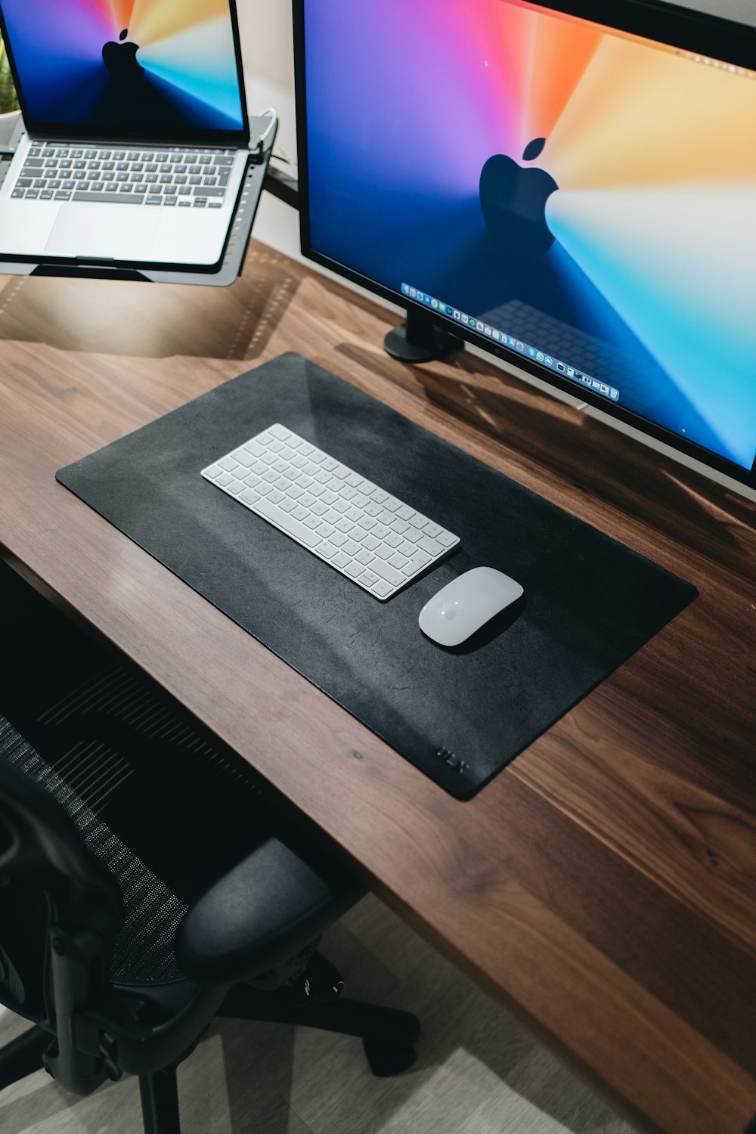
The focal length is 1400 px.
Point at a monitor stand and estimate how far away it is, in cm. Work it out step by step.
Pixel: (420, 339)
Opposite edges: (383, 339), (461, 339)
Size in pixels = 461 - 383 = 78 px
Real size ≈ 9.6 cm
Depth = focal length * real size / size in pixels = 1400 * 9.6 / 78 = 172.3 cm
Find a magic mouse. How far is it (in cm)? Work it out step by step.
Pixel: (467, 605)
Opposite edges: (422, 632), (512, 578)
Size in pixels = sqrt((512 - 422)^2 + (632 - 578)^2) = 105 px
Real size ≈ 10.5 cm
Depth = focal length * real size / size in pixels = 1400 * 10.5 / 105 = 140.0 cm
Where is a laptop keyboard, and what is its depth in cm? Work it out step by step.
Pixel: (126, 176)
Opposite edges: (20, 174), (228, 178)
Size in pixels = sqrt((228 - 20)^2 + (178 - 174)^2) = 208 px
Real size ≈ 26.5 cm
Depth = focal length * real size / size in pixels = 1400 * 26.5 / 208 = 178.4 cm
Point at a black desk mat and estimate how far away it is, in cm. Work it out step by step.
Pixel: (370, 630)
Opposite edges: (111, 444), (610, 671)
Size in pixels = sqrt((610 - 111)^2 + (671 - 444)^2) = 548 px
Real size ≈ 57.2 cm
Depth = focal length * real size / size in pixels = 1400 * 57.2 / 548 = 146.1 cm
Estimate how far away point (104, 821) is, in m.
1.485
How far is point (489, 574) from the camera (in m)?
1.444
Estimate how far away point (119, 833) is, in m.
1.477
